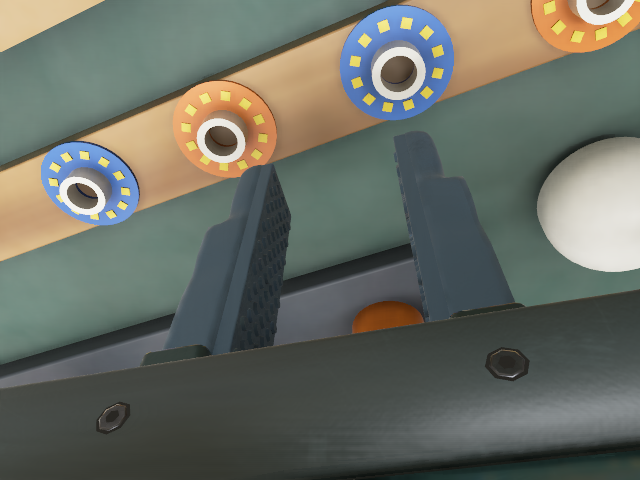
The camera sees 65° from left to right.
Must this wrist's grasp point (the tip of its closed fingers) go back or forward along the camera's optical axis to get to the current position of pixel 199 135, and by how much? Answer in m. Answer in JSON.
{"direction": "forward", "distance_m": 0.045}

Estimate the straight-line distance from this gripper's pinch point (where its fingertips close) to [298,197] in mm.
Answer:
88

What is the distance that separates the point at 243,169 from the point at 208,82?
0.039 metres

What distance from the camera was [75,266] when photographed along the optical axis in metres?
0.267

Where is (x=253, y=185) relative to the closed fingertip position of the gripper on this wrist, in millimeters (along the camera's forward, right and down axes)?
(-13, -24, 4)

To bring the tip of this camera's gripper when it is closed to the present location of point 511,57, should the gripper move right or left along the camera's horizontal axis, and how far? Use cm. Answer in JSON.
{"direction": "right", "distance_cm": 6.5}

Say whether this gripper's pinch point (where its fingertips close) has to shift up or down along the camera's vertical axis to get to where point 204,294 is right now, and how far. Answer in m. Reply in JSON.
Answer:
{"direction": "down", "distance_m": 0.030}

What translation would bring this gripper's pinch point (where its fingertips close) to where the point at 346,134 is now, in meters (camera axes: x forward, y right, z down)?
(0.053, 0.005, -0.024)

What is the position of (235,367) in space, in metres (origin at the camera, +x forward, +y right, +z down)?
(0.068, -0.011, 0.017)

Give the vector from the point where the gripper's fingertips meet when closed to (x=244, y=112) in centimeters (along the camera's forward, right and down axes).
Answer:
(4.7, -3.6, -3.2)

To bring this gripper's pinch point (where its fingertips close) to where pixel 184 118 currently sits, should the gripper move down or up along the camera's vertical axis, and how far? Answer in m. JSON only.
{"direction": "up", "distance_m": 0.030}

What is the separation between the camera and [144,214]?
0.246 meters

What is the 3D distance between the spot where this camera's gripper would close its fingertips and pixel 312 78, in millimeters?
59

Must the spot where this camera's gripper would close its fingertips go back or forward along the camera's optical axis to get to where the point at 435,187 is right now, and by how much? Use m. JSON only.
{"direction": "back", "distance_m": 0.038}

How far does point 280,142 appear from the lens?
208mm

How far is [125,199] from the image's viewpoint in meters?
0.225

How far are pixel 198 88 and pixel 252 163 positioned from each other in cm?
3.7

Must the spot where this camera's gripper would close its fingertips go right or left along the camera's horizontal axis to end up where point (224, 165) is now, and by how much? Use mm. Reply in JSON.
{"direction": "left", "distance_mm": 46}

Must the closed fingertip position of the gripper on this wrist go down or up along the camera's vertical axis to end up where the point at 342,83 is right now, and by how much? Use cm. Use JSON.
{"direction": "up", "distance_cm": 4.1}

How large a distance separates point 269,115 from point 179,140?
3.9cm
